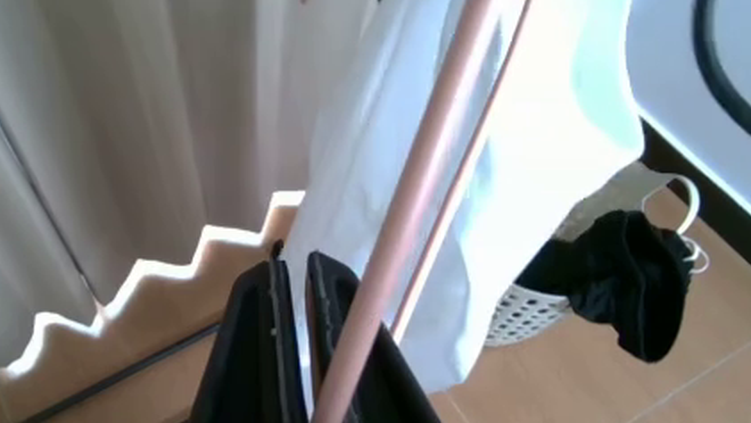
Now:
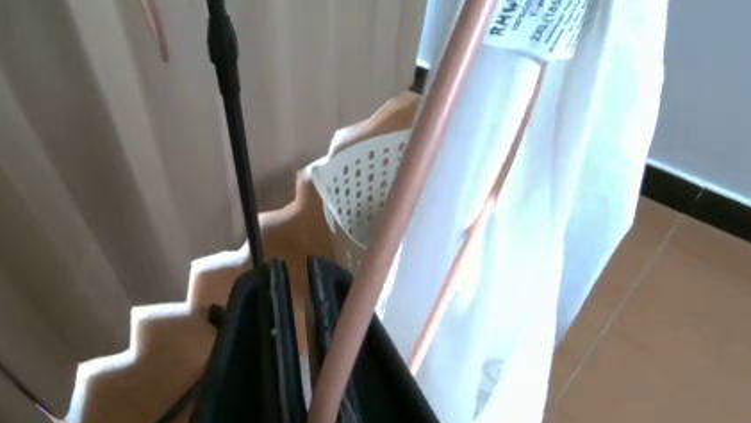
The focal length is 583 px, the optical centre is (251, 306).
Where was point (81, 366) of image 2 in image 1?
[138, 263]
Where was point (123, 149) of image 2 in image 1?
[247, 61]
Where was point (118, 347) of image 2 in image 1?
[177, 253]
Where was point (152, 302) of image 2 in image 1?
[223, 220]
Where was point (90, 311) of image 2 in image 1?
[161, 211]
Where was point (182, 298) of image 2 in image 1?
[253, 226]
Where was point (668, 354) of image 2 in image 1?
out of view
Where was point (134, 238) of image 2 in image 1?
[227, 153]
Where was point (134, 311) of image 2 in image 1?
[203, 224]
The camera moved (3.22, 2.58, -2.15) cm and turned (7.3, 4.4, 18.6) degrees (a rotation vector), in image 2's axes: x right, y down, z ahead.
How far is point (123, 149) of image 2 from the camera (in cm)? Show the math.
Match in image 1: (247, 61)
Lens distortion: small
Corrected for the turn = (247, 61) rotated by (-7.3, -4.4, -18.6) degrees = (140, 162)
Disparity in x = 140 - 123 = 17 px
Pixels from centre = 140 - 251 = -111 px
Depth = (focal length * move right - pixels from centre * move ahead) / disparity = (583 * 3.22 - (-111) * (-2.15)) / 17 = (1877.26 - 238.65) / 17 = 1638.61 / 17 = 96.4 cm
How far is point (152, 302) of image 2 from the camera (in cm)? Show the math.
Match in image 1: (223, 220)
Lens distortion: small
Corrected for the turn = (223, 220) rotated by (-7.3, -4.4, -18.6) degrees = (165, 314)
Disparity in x = 165 - 152 = 13 px
Pixels from centre = 165 - 251 = -86 px
Depth = (focal length * move right - pixels from centre * move ahead) / disparity = (583 * 3.22 - (-86) * (-2.15)) / 13 = (1877.26 - 184.9) / 13 = 1692.36 / 13 = 130.2 cm
